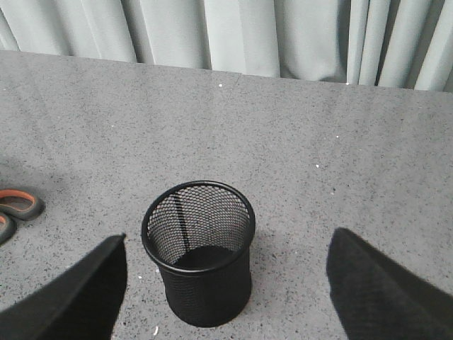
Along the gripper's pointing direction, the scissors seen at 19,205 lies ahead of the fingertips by 0.278 meters.
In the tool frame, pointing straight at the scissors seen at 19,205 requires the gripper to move down.
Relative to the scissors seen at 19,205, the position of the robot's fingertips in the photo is lower.
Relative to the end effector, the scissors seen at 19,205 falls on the left.
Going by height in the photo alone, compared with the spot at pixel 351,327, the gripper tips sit higher.
